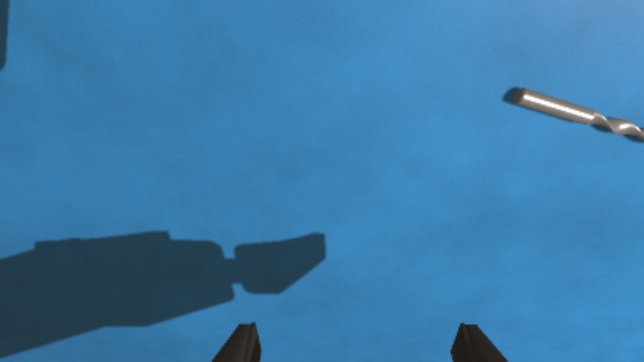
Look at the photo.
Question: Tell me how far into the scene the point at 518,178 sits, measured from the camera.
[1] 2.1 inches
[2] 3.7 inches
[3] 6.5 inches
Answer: 3

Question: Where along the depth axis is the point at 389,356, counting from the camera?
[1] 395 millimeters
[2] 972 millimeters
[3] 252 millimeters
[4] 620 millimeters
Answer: 3

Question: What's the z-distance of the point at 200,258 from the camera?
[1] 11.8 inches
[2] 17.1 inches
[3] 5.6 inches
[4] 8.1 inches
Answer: 4

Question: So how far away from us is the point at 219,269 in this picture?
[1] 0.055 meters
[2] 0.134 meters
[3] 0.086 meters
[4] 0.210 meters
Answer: 4

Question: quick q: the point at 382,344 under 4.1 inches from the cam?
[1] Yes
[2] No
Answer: 2

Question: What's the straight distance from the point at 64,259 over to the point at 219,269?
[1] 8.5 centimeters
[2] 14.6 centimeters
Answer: 1

